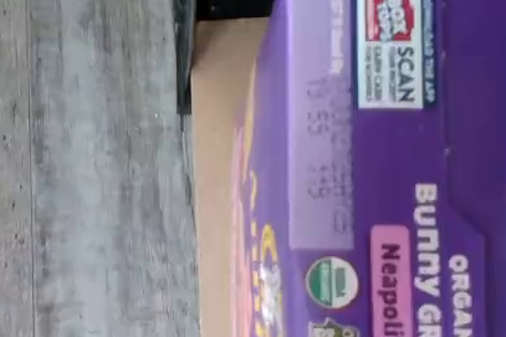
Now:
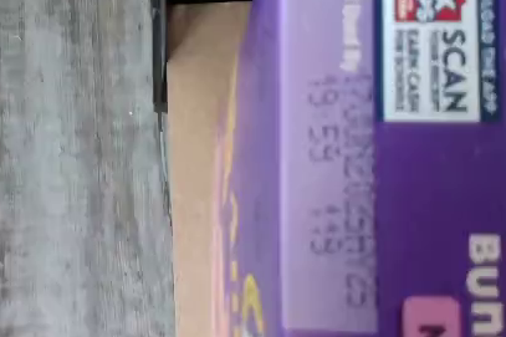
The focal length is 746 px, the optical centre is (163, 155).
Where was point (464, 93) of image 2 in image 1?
[412, 89]
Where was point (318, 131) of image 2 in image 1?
[314, 114]
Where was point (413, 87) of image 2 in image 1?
[377, 85]
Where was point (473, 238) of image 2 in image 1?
[418, 186]
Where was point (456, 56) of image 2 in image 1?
[407, 64]
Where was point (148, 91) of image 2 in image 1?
[172, 96]
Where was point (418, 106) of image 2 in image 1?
[381, 98]
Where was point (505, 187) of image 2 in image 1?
[439, 151]
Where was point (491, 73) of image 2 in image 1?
[431, 76]
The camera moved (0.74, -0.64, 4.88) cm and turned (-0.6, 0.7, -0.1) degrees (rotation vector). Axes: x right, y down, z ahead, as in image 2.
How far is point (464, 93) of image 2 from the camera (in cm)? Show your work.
Same point in image 1: (412, 89)
Lens distortion: small
Corrected for the turn = (412, 89) rotated by (0.6, -0.7, 0.1) degrees = (402, 82)
Parallax in x = 402 - 464 = -62 px
Pixels from centre = 402 - 163 = 239 px
Depth = (focal length · move right - pixels from centre · move ahead) / parallax = (746 · 0.74 - 239 · 4.88) / (-62) = (552.04 - 1166.32) / (-62) = -614.28 / (-62) = 9.9 cm
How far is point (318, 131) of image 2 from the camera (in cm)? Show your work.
Same point in image 1: (314, 114)
Lens distortion: small
Corrected for the turn = (314, 114) rotated by (0.6, -0.7, 0.1) degrees = (305, 107)
Parallax in y = 107 - 131 = -24 px
Pixels from centre = 107 - 155 = -48 px
Depth = (focal length · move down - pixels from centre · move ahead) / parallax = (746 · (-0.64) - (-48) · 4.88) / (-24) = (-477.44 - (-234.24)) / (-24) = -243.2 / (-24) = 10.1 cm
